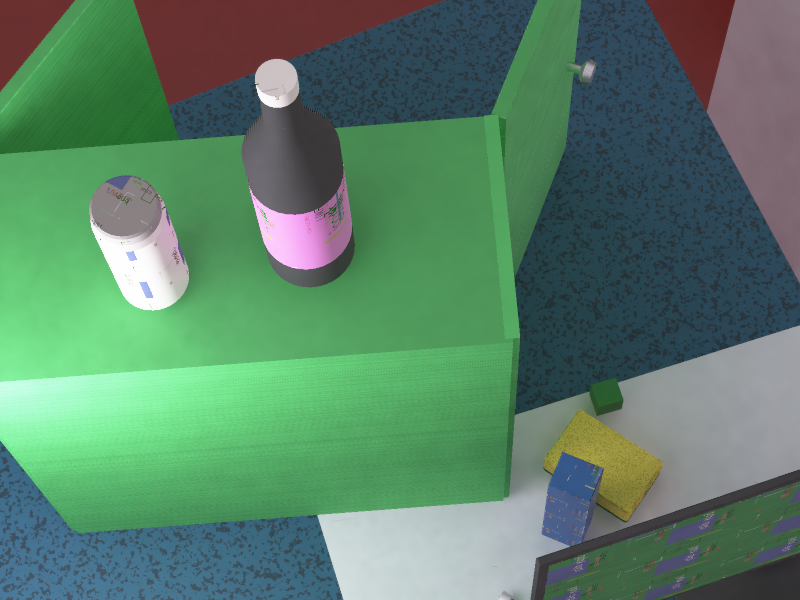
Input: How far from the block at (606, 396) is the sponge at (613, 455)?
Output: 0.07 meters
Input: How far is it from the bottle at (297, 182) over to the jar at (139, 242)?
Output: 0.14 meters
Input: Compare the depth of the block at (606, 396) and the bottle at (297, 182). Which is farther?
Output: the block
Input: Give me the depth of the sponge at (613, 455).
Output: 1.97 meters
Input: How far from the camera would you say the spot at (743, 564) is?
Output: 1.84 meters
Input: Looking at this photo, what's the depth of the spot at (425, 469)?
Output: 1.87 meters
